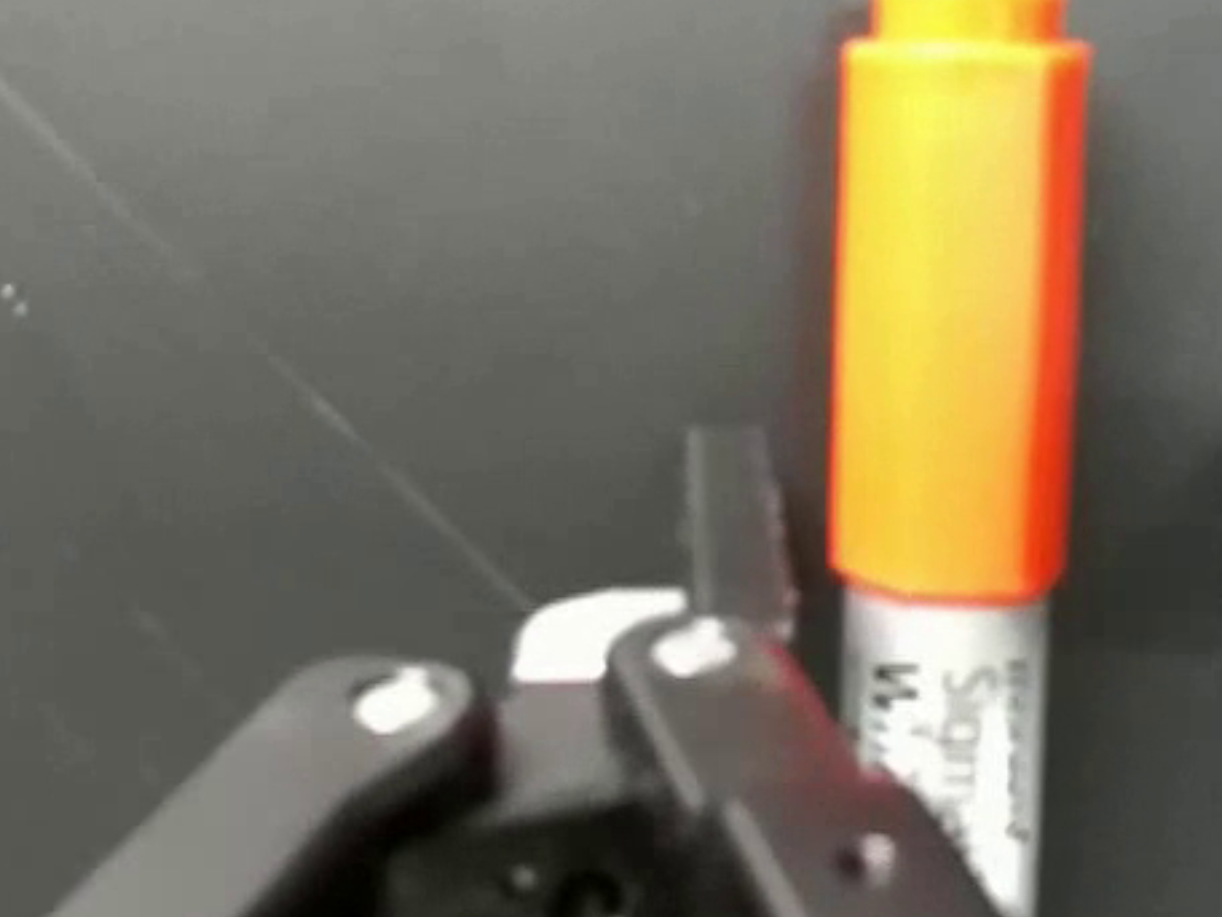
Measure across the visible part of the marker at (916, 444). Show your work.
True size ~ 1.9 cm
Edges: (834, 441), (1069, 451)
Size in pixels = sqrt((1069 - 834)**2 + (451 - 441)**2) = 235 px
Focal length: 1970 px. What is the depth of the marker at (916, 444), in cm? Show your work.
Depth = focal length * true size / size in pixels = 1970 * 1.9 / 235 = 15.9 cm
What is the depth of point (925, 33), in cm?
15.2
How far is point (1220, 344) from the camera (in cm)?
16.9
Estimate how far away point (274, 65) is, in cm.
16.6
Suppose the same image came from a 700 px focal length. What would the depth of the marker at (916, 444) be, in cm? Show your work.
Depth = focal length * true size / size in pixels = 700 * 1.9 / 235 = 5.7 cm
